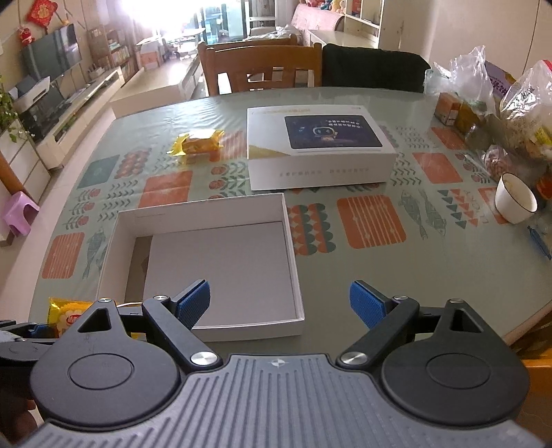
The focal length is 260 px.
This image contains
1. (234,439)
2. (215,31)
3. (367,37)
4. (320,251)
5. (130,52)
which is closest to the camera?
(234,439)

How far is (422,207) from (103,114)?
3401mm

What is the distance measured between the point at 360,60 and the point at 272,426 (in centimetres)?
96.6

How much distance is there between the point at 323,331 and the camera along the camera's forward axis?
295 mm

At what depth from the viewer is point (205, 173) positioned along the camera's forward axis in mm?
475

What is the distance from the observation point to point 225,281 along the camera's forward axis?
12.98 inches

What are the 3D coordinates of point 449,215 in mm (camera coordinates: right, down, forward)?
(314, -12, 401)

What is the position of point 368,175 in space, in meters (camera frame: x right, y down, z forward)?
(0.155, -0.081, 0.430)

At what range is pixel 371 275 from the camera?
1.114ft

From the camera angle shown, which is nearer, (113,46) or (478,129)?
(478,129)

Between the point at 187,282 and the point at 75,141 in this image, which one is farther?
the point at 75,141

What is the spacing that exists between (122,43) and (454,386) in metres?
4.697

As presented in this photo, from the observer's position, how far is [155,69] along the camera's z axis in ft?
7.101

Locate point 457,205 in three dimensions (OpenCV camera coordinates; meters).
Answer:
(0.350, -0.032, 0.417)

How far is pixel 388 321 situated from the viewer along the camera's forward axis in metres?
0.073

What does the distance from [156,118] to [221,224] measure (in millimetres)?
484

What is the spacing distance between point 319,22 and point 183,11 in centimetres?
272.7

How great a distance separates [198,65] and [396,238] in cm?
297.1

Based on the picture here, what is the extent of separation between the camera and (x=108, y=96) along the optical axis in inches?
97.88

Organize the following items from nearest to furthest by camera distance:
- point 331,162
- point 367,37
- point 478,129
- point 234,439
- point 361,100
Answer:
point 234,439 → point 331,162 → point 478,129 → point 361,100 → point 367,37

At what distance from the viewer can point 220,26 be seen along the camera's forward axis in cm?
332.1

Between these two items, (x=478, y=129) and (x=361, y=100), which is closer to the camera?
(x=478, y=129)

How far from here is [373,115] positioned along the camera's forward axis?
2.001 feet
